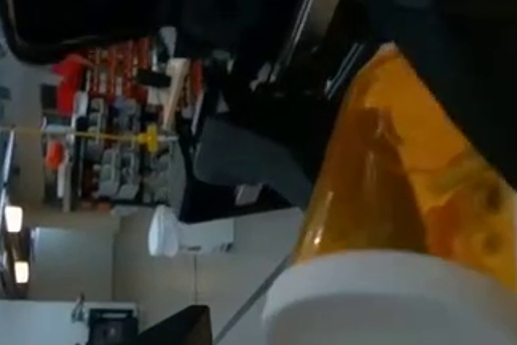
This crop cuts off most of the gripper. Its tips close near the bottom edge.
Operator: tool tip to the white cap at 398,328, distance please
[centimeters] Answer in a sentence.
Robot: It's 2.9 cm.
